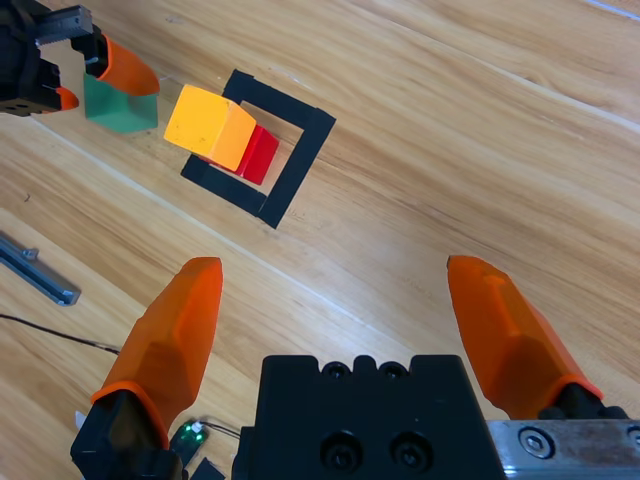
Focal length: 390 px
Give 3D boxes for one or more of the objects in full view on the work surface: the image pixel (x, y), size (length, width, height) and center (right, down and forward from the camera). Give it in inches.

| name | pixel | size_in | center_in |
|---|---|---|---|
| red block | [259, 154] | [1.5, 0.3, 1.6] | [-1.8, -2.5, 12.2] |

